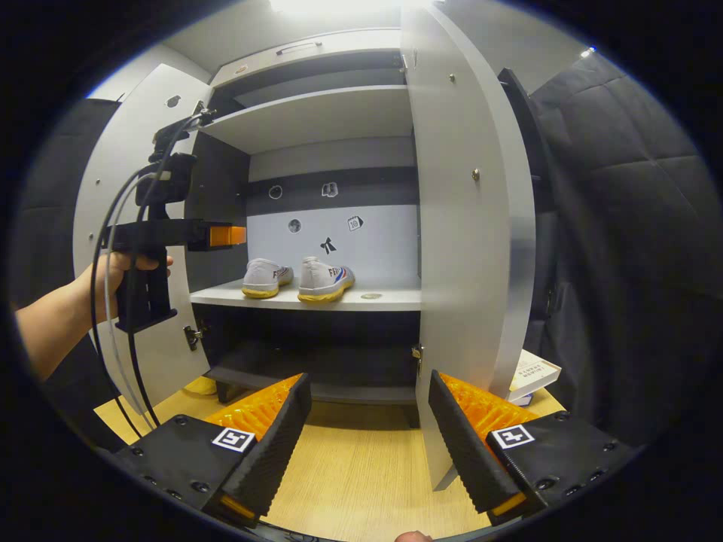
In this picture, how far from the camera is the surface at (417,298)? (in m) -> about 0.371 m
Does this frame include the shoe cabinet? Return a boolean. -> true
